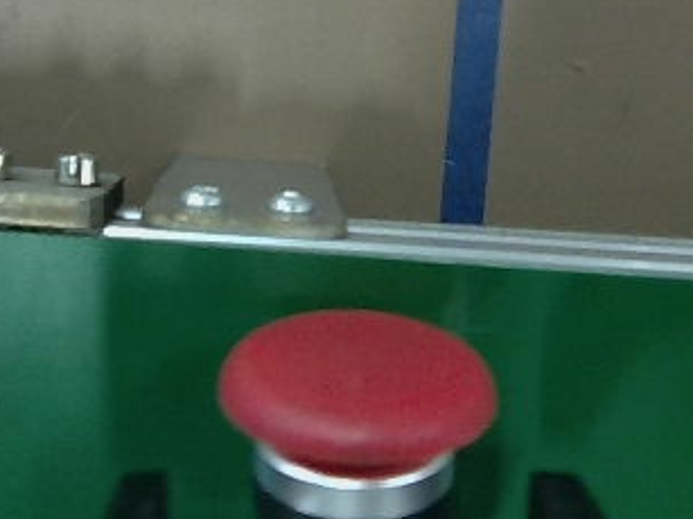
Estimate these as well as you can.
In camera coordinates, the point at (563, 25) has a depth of 9.2 inches.
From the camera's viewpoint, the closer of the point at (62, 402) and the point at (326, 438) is the point at (326, 438).
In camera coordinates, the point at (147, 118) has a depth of 9.2 inches.
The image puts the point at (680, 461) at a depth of 7.3 inches.
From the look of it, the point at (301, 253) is 6.7 inches from the camera.
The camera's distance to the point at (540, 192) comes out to 9.5 inches.
